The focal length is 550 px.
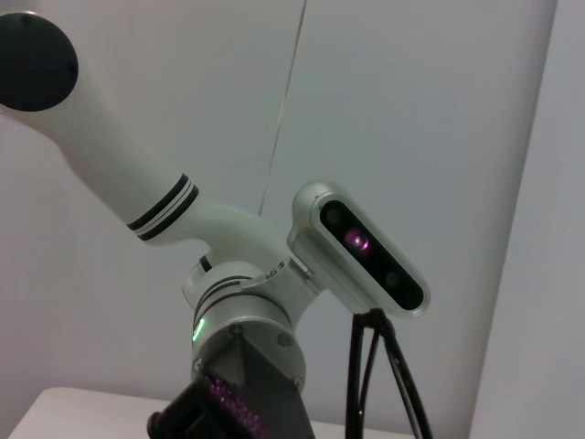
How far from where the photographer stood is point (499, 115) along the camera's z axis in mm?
721

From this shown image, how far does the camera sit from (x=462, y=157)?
0.736 m

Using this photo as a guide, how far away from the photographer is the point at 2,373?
714mm

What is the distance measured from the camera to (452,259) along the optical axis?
2.538ft

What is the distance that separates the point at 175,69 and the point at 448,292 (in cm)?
47.6

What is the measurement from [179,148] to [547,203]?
0.472 meters

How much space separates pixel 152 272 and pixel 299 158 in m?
0.240

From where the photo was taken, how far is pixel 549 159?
694 millimetres

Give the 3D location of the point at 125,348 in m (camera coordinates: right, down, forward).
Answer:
(-0.222, 0.164, 0.716)

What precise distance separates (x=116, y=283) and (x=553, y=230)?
21.65 inches

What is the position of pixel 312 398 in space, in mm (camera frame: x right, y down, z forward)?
(19, 250, 783)

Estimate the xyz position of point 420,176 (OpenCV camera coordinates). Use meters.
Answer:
(0.163, -0.059, 0.739)

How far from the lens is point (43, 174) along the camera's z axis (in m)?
0.662

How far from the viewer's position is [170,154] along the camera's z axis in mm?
706

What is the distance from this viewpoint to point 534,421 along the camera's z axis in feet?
2.220

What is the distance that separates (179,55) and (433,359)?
21.43 inches

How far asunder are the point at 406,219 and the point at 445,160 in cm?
9.4

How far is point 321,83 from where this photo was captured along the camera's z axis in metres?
0.690
